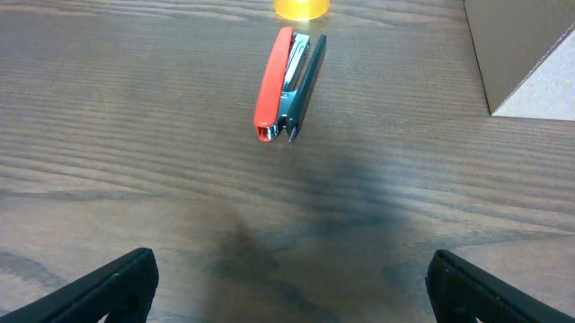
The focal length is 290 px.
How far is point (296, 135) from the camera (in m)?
0.21
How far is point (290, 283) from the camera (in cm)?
16.5
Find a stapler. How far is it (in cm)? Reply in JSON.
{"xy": [282, 99], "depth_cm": 20.4}
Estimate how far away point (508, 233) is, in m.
0.17
